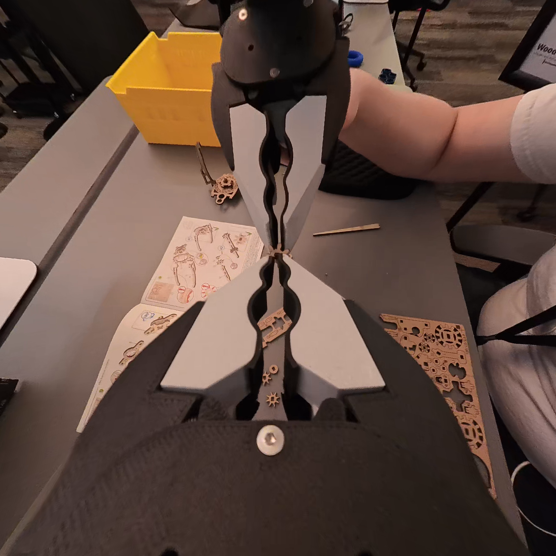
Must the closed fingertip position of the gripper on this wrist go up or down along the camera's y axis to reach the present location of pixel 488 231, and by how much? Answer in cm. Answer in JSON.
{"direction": "up", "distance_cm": 8.2}

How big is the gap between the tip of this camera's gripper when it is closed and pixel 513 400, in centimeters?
40.1

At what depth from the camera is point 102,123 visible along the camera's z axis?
50.7cm

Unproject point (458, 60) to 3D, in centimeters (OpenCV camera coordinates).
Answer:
(155.7, -187.2, 201.2)

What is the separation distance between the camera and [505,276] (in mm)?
540

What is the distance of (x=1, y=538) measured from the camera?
0.691 ft

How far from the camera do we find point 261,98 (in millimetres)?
160

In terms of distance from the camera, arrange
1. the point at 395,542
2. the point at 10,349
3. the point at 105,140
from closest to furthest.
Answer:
the point at 395,542 → the point at 10,349 → the point at 105,140

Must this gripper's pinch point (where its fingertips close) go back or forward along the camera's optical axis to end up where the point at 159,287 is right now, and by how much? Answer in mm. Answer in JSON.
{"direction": "forward", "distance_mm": 168}

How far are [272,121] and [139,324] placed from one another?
0.861 ft

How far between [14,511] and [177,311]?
227 mm

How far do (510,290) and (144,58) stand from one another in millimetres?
781

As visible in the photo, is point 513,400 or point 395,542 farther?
point 513,400

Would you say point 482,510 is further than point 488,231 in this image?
No

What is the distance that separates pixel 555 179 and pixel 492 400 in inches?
12.13

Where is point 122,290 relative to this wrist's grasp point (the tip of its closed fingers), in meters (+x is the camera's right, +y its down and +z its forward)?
(-0.214, 0.031, 0.169)

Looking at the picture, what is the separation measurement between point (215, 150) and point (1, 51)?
6.998 feet

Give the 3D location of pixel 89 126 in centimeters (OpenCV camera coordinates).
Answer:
(-40.6, -32.6, 50.3)

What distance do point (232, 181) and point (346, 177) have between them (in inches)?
7.49

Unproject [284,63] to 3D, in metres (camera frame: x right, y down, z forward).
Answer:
(0.004, -0.132, 0.143)

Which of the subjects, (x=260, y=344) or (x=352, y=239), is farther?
(x=352, y=239)

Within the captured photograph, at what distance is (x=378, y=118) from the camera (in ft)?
0.888

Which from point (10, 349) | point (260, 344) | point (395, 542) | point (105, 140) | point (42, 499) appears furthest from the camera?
point (105, 140)

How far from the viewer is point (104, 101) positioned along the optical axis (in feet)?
1.798

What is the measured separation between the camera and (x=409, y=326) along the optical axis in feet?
0.948

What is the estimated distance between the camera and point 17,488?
0.226m

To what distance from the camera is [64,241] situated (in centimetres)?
36.4
